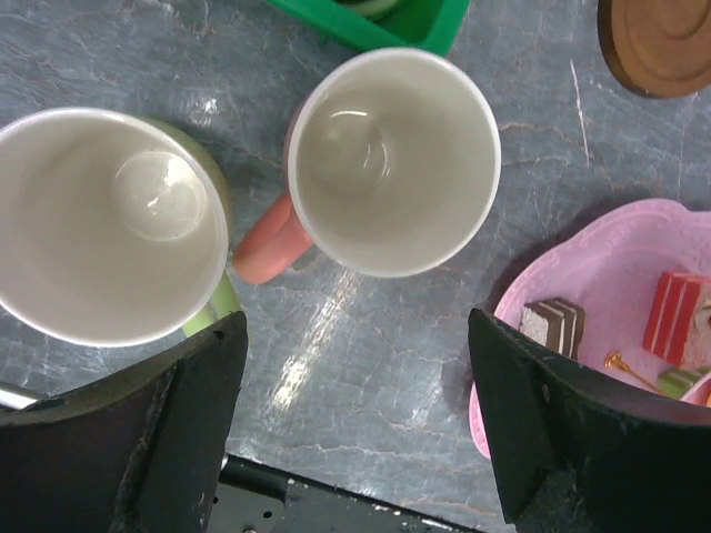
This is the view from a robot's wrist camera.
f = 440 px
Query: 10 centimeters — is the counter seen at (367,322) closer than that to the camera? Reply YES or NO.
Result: NO.
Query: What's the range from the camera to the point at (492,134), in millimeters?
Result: About 165 millimeters from the camera.
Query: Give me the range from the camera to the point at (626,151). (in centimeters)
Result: I'd say 29.7 centimeters.
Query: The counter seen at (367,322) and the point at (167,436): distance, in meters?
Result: Around 0.205 meters, point to point.
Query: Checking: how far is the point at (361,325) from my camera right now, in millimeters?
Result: It's about 289 millimeters away.
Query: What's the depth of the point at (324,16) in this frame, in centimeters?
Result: Estimated at 17.5 centimeters.
